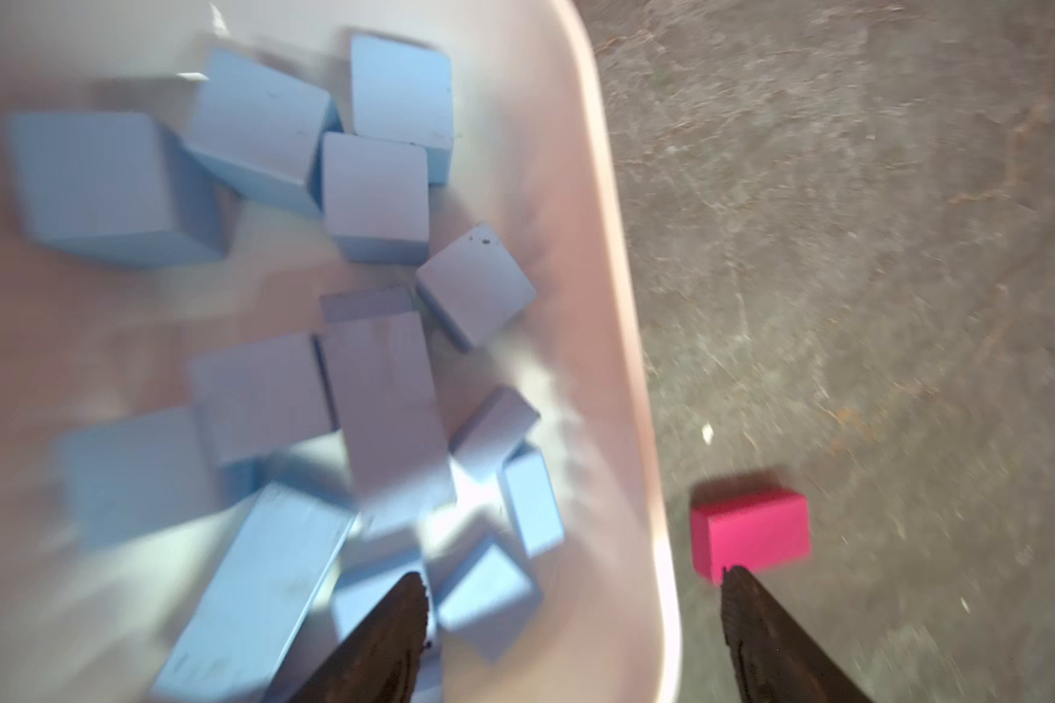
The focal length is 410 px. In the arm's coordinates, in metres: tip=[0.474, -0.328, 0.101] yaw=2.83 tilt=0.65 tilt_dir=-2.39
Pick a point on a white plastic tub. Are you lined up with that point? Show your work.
White plastic tub: pixel (102, 333)
Going straight down, the gripper lands at: (520, 520)
Offset right in the picture ≈ -0.130 m
Offset up in the picture ≈ 0.062 m
Picture right, in the arm's axes = (cos(yaw), sin(yaw)) = (cos(2.83), sin(2.83)) = (-0.952, 0.307)
Picture up, in the arm's axes = (-sin(yaw), cos(yaw)) = (-0.307, -0.952)
Move = offset right * picture right + offset up * picture up = -0.130 * (-0.952, 0.307) + 0.062 * (-0.307, -0.952) = (0.105, -0.099) m
Target = tip + move = (0.474, -0.328) + (0.105, -0.099) = (0.579, -0.427) m
Length of the move = sqrt(0.105^2 + (-0.099)^2) = 0.144 m
Lined up (within 0.02 m)? 0.144 >= 0.02, so no
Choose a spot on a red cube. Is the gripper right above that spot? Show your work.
Red cube: pixel (750, 531)
Going straight down, the gripper lands at: (520, 520)
Offset right in the picture ≈ 0.113 m
Offset up in the picture ≈ -0.018 m
Picture right, in the arm's axes = (cos(yaw), sin(yaw)) = (cos(2.83), sin(2.83)) = (-0.952, 0.307)
Picture up, in the arm's axes = (-sin(yaw), cos(yaw)) = (-0.307, -0.952)
Move = offset right * picture right + offset up * picture up = 0.113 * (-0.952, 0.307) + (-0.018) * (-0.307, -0.952) = (-0.102, 0.052) m
Target = tip + move = (0.474, -0.328) + (-0.102, 0.052) = (0.372, -0.276) m
Length of the move = sqrt((-0.102)^2 + 0.052^2) = 0.114 m
Lined up (within 0.02 m)? 0.114 >= 0.02, so no
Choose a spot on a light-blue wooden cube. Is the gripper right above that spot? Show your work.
Light-blue wooden cube: pixel (114, 192)
Going straight down, the gripper lands at: (520, 520)
Offset right in the picture ≈ -0.112 m
Offset up in the picture ≈ 0.093 m
Picture right, in the arm's axes = (cos(yaw), sin(yaw)) = (cos(2.83), sin(2.83)) = (-0.952, 0.307)
Picture up, in the arm's axes = (-sin(yaw), cos(yaw)) = (-0.307, -0.952)
Move = offset right * picture right + offset up * picture up = -0.112 * (-0.952, 0.307) + 0.093 * (-0.307, -0.952) = (0.078, -0.123) m
Target = tip + move = (0.474, -0.328) + (0.078, -0.123) = (0.552, -0.451) m
Length of the move = sqrt(0.078^2 + (-0.123)^2) = 0.146 m
Lined up (within 0.02 m)? 0.146 >= 0.02, so no
